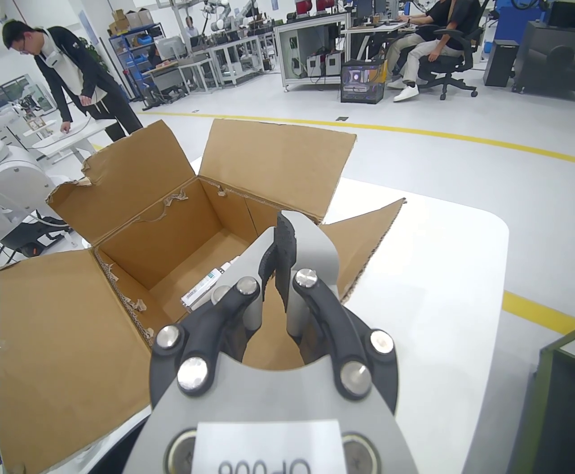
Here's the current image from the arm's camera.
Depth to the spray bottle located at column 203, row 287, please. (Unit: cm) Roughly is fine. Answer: Approximately 40 cm.
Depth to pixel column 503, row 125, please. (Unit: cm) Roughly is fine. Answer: Approximately 170 cm.
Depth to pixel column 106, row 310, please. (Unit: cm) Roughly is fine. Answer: Approximately 24 cm.
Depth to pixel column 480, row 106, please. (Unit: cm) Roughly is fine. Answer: Approximately 197 cm.
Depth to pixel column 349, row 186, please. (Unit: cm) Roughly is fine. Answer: Approximately 58 cm.
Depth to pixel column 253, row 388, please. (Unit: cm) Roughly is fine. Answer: Approximately 6 cm.
